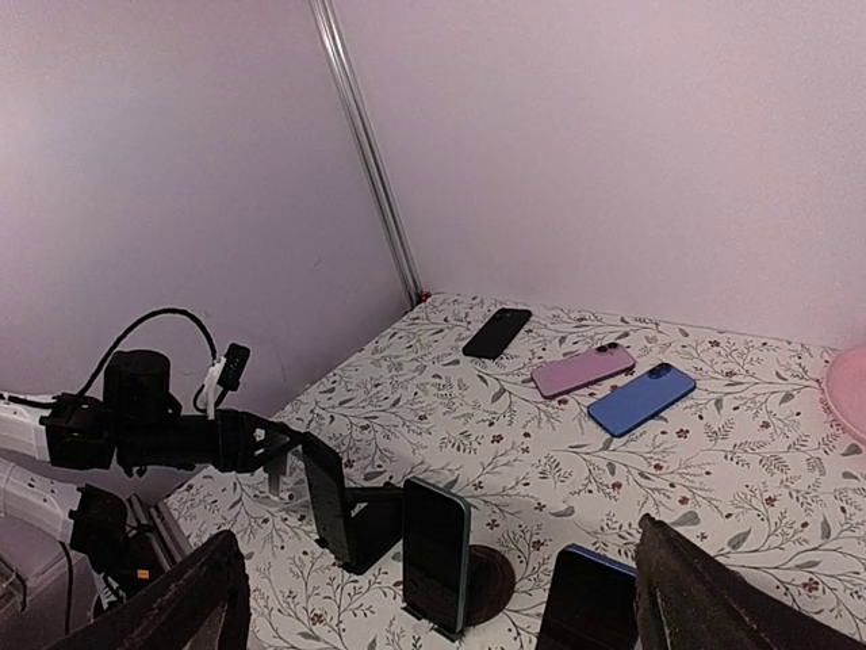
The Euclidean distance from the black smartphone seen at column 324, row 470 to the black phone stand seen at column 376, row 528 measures 12.2 cm.
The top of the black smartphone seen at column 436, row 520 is 13.5 cm above the tabletop.
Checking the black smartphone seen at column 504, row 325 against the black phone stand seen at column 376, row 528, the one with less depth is the black phone stand.
